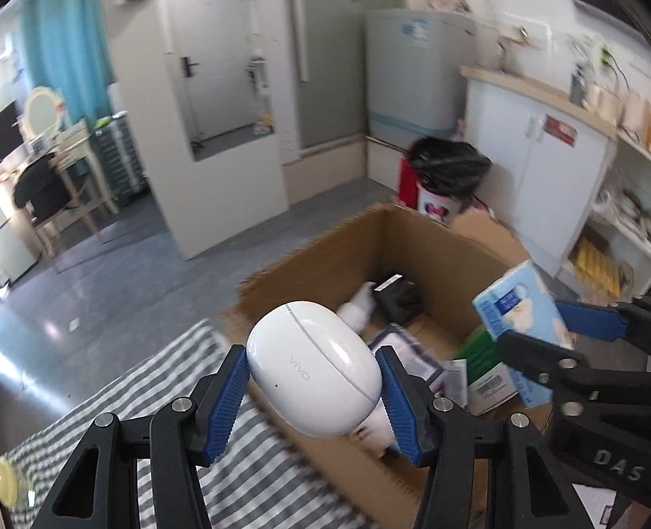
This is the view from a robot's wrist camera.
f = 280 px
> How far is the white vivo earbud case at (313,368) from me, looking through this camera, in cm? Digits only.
9.2
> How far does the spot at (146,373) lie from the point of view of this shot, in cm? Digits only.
27.6
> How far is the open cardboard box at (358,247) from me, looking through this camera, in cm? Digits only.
34.3
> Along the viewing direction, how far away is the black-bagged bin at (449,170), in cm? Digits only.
97.4
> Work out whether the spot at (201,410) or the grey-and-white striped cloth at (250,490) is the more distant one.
grey-and-white striped cloth at (250,490)
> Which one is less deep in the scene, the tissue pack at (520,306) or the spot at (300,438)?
tissue pack at (520,306)
